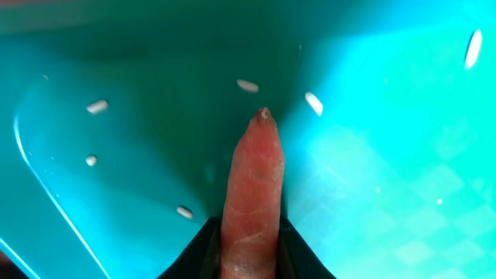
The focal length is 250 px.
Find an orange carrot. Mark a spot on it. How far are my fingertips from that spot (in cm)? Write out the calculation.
Where the fingertips would meet: pixel (245, 229), depth ≈ 9.5 cm
Orange carrot: pixel (252, 206), depth ≈ 7.4 cm
Ahead = object depth - fingertip depth = 7.4 - 9.5 = -2.1 cm
Right of the fingertips ≈ 0.2 cm
Down from the fingertips ≈ -1.4 cm
Straight-line distance = √(ahead² + right² + down²) = √((-2.1)² + 0.2² + (-1.4)²) = 2.5 cm
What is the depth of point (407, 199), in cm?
8.6
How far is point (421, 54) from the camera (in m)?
0.061
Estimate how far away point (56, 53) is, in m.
0.066
